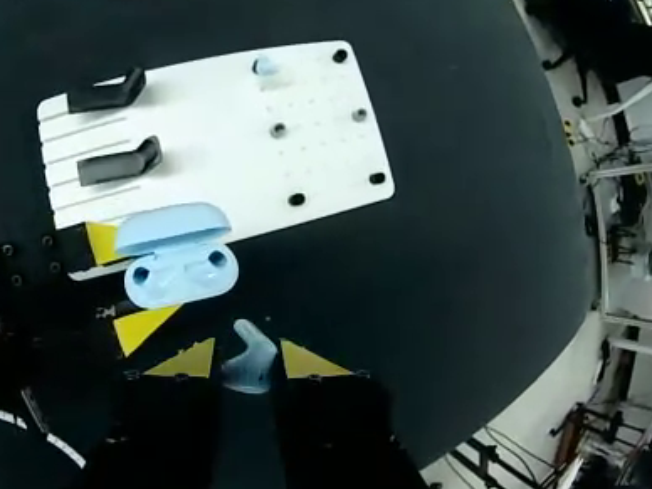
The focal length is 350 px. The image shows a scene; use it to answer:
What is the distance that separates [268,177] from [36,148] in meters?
0.21

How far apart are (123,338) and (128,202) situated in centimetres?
14.9

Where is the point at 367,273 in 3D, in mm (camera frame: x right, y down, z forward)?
(39, 27, 335)

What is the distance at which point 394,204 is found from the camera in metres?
0.34

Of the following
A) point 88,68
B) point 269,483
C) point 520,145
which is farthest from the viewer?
point 520,145

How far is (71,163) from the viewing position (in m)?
0.23

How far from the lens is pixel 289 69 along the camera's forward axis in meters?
0.29

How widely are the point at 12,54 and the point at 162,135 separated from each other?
0.19 meters

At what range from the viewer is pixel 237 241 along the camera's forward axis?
0.942ft

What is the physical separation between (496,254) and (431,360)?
14.8 centimetres

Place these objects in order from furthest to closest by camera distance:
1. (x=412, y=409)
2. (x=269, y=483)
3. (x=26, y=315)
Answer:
(x=412, y=409), (x=269, y=483), (x=26, y=315)

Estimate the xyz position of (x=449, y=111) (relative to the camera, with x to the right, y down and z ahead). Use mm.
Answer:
(146, -144, 366)

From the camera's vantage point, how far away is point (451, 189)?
14.53 inches

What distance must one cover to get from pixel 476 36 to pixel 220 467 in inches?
23.25

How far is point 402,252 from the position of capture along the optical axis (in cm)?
34.9

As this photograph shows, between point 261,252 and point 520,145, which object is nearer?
point 261,252

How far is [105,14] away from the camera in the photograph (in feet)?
0.75

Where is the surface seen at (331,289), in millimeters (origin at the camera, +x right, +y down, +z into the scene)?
(6, 41, 322)

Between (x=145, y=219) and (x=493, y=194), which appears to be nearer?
(x=145, y=219)

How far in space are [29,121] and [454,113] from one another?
43.6 centimetres

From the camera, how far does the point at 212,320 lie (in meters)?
0.28

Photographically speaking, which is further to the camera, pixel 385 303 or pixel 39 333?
pixel 385 303

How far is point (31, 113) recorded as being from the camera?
0.695 ft
